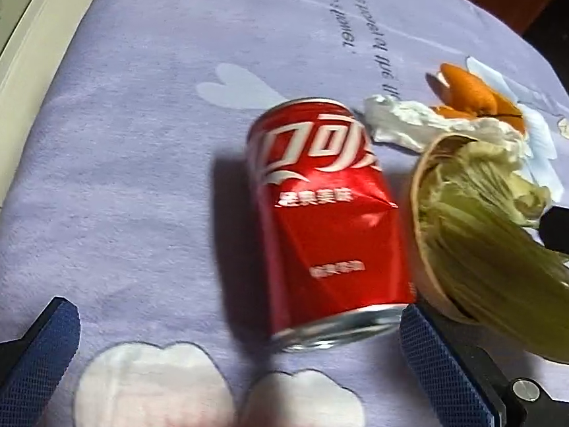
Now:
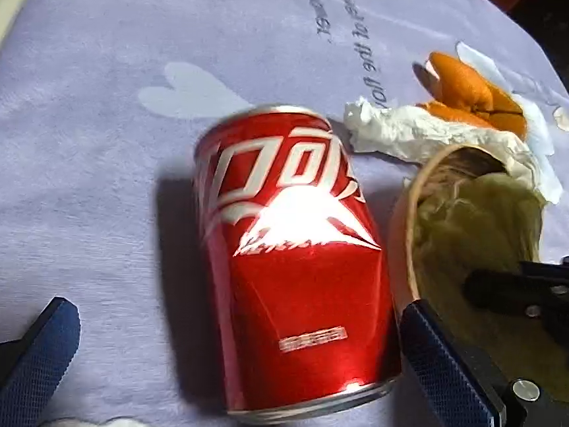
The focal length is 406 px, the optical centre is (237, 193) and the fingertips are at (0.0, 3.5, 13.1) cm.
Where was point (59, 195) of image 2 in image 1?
[131, 161]
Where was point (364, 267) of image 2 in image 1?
[380, 217]
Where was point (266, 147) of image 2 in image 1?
[301, 128]
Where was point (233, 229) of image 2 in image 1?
[276, 189]
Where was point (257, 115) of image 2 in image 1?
[294, 104]
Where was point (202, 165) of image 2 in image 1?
[252, 143]
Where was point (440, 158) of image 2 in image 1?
[440, 138]
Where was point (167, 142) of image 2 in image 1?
[220, 126]
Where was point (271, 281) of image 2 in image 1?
[304, 226]
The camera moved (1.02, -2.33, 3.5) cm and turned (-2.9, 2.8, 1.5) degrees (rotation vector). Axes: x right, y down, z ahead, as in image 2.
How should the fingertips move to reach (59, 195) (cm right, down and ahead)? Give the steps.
Same point in image 1: (131, 161)
Lens distortion: noticeable, but triangulation still works here
Corrected for the turn = (131, 161) rotated by (2.9, -2.8, -1.5) degrees = (108, 143)
Disparity in y = 143 − 195 = -52 px
Pixels from centre = 143 − 193 = -50 px
Depth = (focal length × move down − pixels from centre × move ahead) ÷ disparity = (406 × (-2.33) − (-50) × 3.5) ÷ (-52) = (-945.98 − (-175)) ÷ (-52) = -770.98 ÷ (-52) = 14.8 cm
Right of the camera ≈ -6.9 cm
Down from the camera ≈ 0.1 cm
From the fingertips = (right, down, depth) − fingertips = (-6.9, 0.1, 14.8) − (0.0, 3.5, 13.1) = (-6.9, -3.4, 1.7) cm
Between the fingers? no
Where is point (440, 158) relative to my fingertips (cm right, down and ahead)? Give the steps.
Same point in image 1: (440, 138)
Lens distortion: too large to triangulate
Estimated depth ≈ 15.3 cm
Right of the camera ≈ 8.4 cm
Down from the camera ≈ -1.5 cm
From the fingertips = (right, down, depth) − fingertips = (8.4, -1.5, 15.3) − (0.0, 3.5, 13.1) = (8.4, -5.0, 2.2) cm
Between the fingers? no
